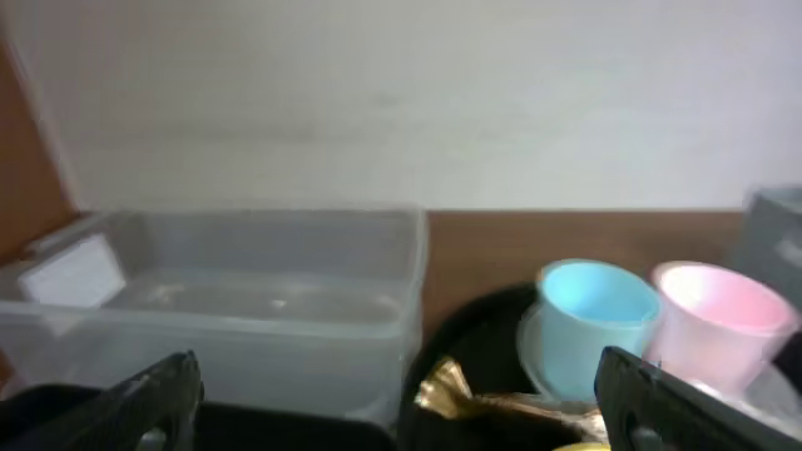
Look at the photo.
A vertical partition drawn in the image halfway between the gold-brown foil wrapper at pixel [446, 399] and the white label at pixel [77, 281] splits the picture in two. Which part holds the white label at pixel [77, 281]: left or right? left
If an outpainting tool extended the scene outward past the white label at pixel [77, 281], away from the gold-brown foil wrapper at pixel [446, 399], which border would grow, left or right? left
